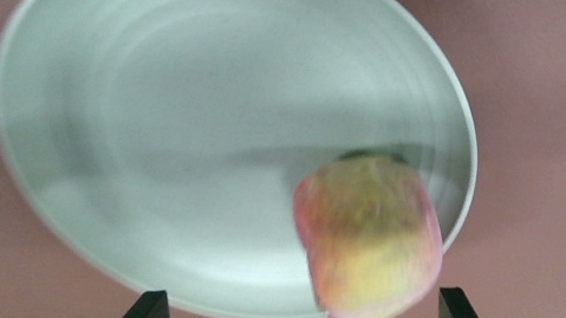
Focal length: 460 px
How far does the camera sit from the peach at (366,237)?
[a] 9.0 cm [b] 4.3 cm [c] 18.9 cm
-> [c] 18.9 cm
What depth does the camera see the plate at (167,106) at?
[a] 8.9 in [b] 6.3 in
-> [a] 8.9 in
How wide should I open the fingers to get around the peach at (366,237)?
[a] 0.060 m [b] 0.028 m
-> [a] 0.060 m
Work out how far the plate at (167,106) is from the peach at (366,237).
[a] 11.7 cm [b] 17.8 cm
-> [a] 11.7 cm
